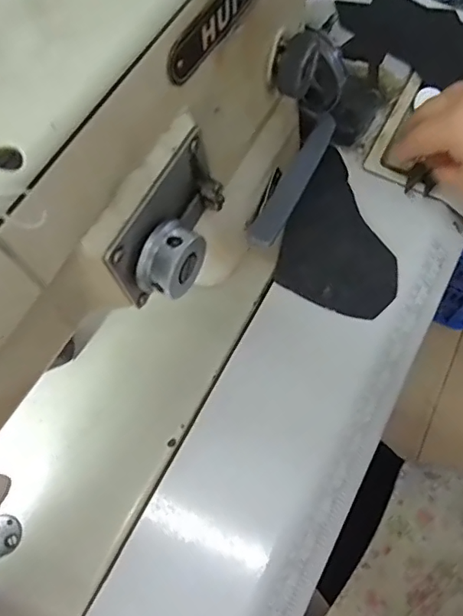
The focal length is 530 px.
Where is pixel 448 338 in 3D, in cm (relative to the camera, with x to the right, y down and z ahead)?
(45.0, 6.4, 106.2)

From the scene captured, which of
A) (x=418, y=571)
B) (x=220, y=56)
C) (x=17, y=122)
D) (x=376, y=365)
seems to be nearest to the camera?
(x=17, y=122)

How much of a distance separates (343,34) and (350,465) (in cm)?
38.4

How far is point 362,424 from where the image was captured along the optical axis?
14.69 inches

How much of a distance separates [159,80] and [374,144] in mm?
263

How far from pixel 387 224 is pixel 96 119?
0.879 feet

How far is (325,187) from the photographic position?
42.6cm

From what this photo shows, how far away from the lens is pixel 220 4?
0.24 metres

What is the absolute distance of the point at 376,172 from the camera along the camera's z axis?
430 mm

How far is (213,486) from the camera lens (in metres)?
0.36

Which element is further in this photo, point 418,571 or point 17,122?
point 418,571

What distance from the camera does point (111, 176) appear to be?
0.757ft

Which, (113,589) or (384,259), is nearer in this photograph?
(113,589)

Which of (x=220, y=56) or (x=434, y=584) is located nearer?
(x=220, y=56)

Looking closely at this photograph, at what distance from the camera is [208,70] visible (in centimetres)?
25.8

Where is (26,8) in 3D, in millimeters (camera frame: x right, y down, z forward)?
(-73, -109, 203)

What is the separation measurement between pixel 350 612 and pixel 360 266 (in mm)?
318

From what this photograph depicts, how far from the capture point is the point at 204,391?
385mm

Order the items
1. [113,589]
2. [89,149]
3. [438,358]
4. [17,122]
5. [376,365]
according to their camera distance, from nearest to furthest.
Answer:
[17,122]
[89,149]
[113,589]
[376,365]
[438,358]

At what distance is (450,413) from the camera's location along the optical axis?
3.414ft

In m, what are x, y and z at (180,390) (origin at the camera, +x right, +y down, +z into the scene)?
(-0.036, 0.060, 0.388)

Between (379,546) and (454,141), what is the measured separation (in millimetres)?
349

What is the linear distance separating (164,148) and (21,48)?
0.07m
